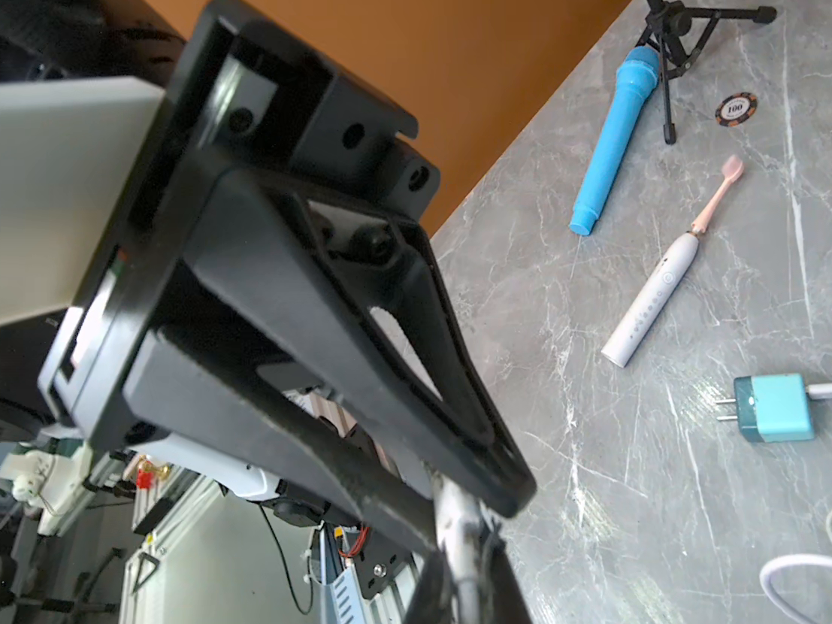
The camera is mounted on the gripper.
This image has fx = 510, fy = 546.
### Camera view: the toothbrush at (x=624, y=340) left or right of the gripper?
Compared with the jaws, the toothbrush is off to the right.

### how far do I still have to push forward to be even with the toothbrush
Report lengths in cm.
The forward distance from the fingertips along the tool axis to the toothbrush is 33.7 cm.

